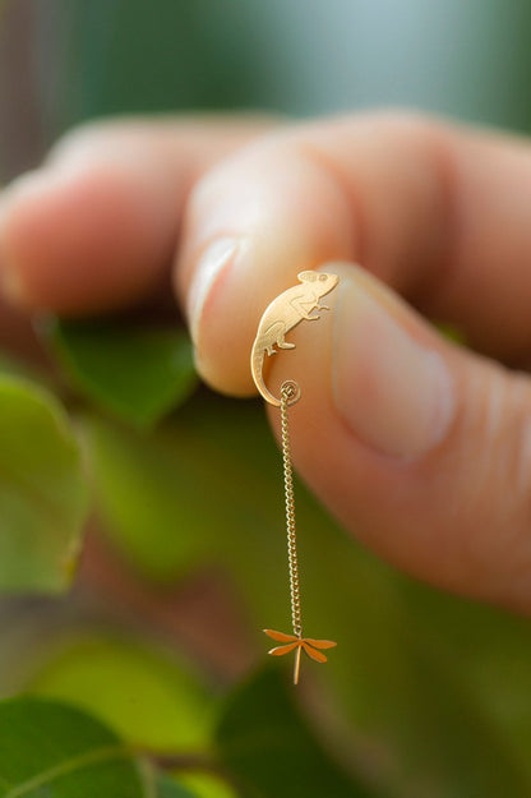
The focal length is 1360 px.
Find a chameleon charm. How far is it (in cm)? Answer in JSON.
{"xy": [286, 322], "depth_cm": 10.8}
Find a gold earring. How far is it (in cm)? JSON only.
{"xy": [289, 393], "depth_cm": 11.1}
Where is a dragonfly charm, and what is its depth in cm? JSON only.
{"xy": [299, 647], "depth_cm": 10.7}
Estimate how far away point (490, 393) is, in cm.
12.4
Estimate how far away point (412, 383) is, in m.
0.118
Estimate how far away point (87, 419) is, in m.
0.165
